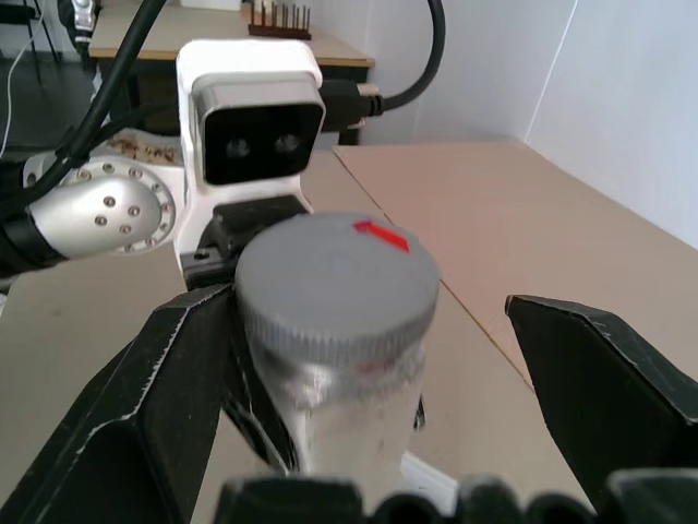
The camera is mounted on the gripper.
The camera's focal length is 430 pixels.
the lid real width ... 4.6 cm
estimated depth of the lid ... 9.9 cm
